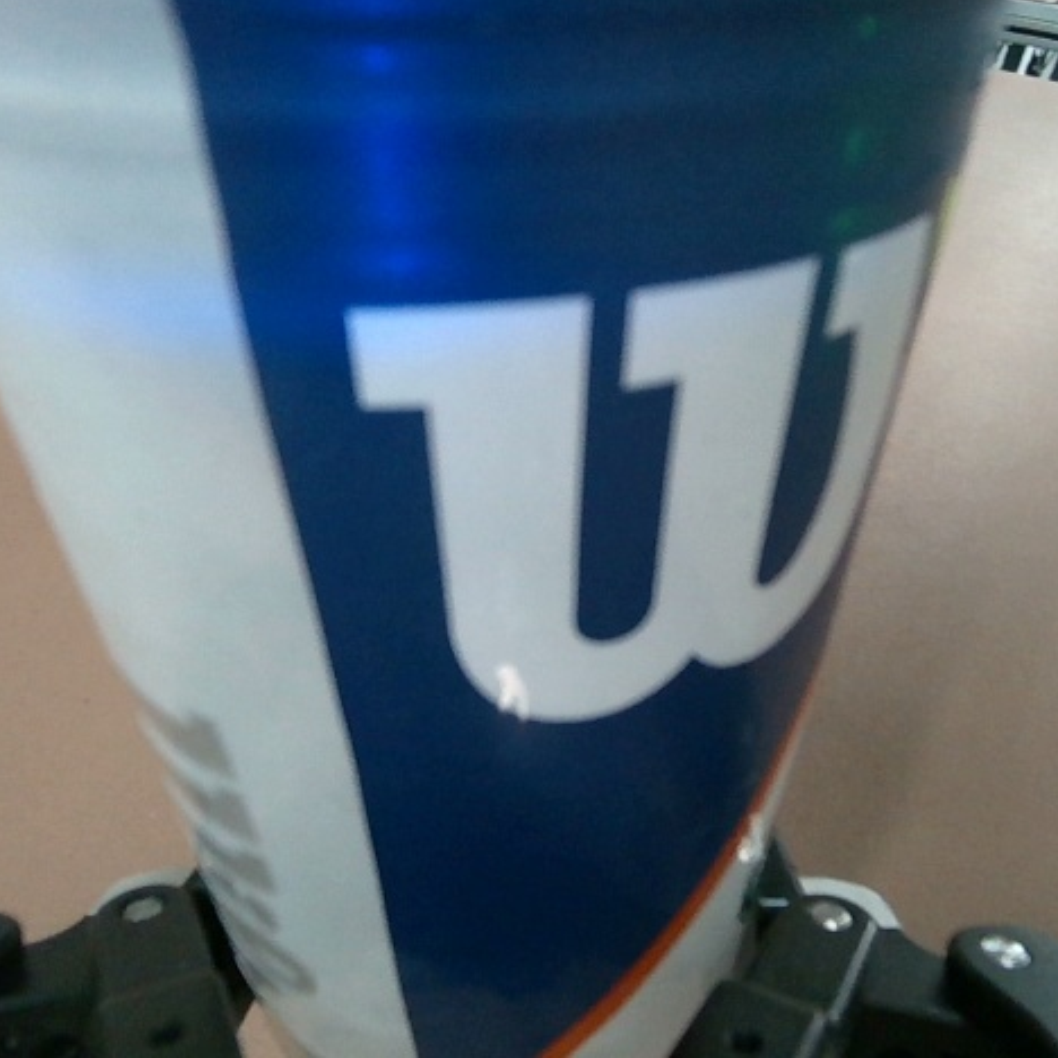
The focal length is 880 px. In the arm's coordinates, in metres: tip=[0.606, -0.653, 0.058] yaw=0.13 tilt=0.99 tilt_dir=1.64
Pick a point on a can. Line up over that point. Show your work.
Can: pixel (441, 328)
Where the gripper would land: (503, 989)
Error right in the image ≈ -0.006 m
Error up in the image ≈ -0.053 m (measured in the arm's xy plane; from this camera angle, the point appears above the landing spot)
Image right, in the arm's axes = (cos(yaw), sin(yaw)) = (cos(0.13), sin(0.13)) = (0.992, 0.130)
Image up, in the arm's axes = (-sin(yaw), cos(yaw)) = (-0.130, 0.992)
Move = error right * image right + error up * image up = -0.006 * (0.992, 0.130) + (-0.053) * (-0.130, 0.992) = (0.001, -0.053) m
Goal = tip + move = (0.606, -0.653) + (0.001, -0.053) = (0.607, -0.706) m
Distance to move = sqrt(0.001^2 + (-0.053)^2) = 0.053 m
Already lined up (within 0.02 m)? 0.053 >= 0.02, so no
